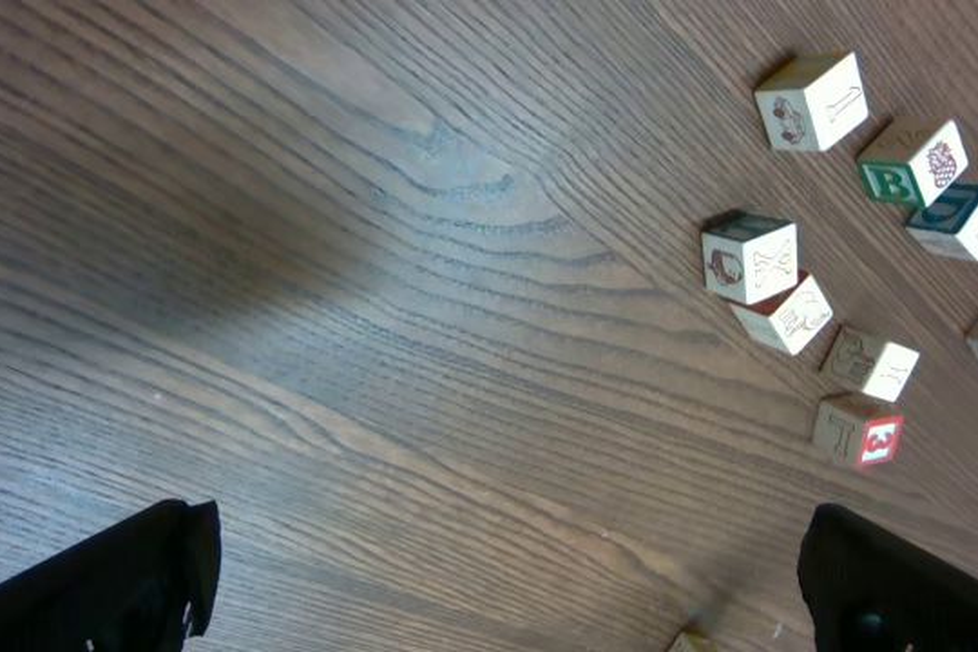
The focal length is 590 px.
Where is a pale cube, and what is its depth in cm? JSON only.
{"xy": [913, 160], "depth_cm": 27.5}
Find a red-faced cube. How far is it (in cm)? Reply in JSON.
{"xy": [857, 422], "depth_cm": 32.9}
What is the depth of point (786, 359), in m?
0.329
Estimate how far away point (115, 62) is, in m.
0.183
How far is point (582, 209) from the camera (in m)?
0.256
